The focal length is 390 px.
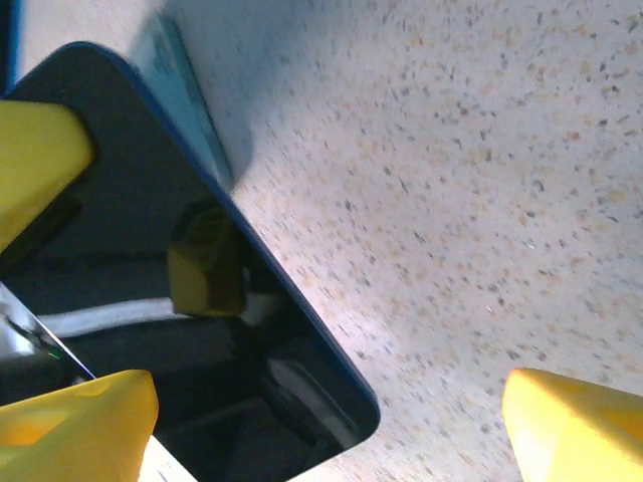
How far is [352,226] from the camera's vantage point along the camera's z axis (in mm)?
194

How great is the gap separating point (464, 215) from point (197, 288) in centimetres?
10.8

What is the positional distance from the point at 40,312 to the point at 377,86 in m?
0.158

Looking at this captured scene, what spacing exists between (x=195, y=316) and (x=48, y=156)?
0.057 meters

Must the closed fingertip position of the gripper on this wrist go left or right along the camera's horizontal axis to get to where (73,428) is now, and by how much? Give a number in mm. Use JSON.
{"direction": "left", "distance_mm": 44}

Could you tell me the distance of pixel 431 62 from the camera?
16.5 centimetres

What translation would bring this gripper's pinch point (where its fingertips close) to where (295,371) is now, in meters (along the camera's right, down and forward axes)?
(-0.010, 0.004, 0.028)

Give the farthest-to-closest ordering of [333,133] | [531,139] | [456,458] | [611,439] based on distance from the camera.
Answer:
[333,133] → [456,458] → [531,139] → [611,439]

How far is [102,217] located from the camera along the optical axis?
0.109 metres

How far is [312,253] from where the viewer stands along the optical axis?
8.29 inches

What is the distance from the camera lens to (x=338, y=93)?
0.195 meters

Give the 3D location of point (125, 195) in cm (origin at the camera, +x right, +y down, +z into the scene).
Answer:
(-5.4, -1.4, 10.8)

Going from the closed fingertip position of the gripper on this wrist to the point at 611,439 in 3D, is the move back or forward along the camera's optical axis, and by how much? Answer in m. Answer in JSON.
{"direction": "back", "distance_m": 0.032}

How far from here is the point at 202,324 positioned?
118mm

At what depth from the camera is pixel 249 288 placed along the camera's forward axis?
4.52 inches

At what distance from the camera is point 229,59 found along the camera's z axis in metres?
0.243

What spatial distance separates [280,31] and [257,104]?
4.1 centimetres

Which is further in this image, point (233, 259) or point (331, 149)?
point (331, 149)

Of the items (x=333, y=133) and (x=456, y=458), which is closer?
(x=456, y=458)

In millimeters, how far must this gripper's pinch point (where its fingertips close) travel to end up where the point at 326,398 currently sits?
34

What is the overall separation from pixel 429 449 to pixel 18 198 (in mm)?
179

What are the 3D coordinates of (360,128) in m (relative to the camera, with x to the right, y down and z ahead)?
(0.018, -0.056, 0.188)

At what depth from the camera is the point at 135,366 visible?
0.396ft

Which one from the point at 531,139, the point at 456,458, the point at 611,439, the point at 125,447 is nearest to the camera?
the point at 611,439

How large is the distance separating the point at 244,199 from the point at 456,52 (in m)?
0.141

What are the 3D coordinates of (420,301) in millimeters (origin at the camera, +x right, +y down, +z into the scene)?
(43, 25, 174)

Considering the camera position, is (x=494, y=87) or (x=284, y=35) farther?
(x=284, y=35)
